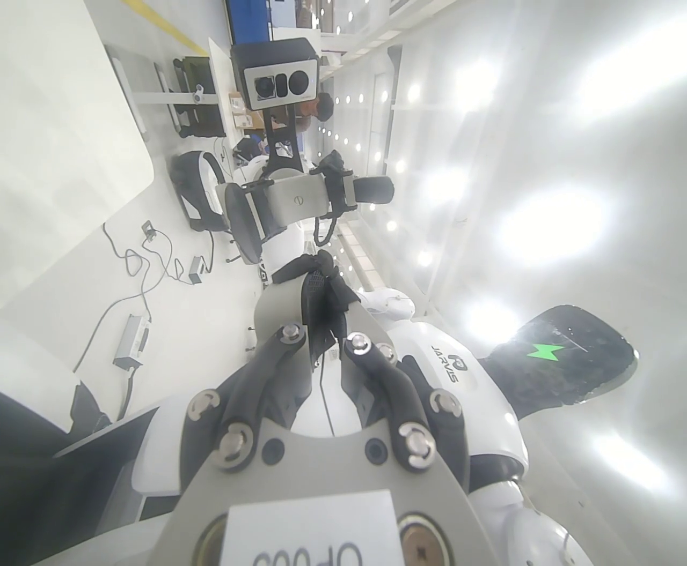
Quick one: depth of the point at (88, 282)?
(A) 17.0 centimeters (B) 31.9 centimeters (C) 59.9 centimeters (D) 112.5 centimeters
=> D
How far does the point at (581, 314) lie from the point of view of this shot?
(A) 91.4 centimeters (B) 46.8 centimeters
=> B
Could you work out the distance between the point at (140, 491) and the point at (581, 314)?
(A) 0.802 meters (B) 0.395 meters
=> A
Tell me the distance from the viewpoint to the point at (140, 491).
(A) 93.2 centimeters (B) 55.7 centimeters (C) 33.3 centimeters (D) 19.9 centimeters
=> C
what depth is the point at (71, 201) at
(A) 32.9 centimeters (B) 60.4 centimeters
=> A
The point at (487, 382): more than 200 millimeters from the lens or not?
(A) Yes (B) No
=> A
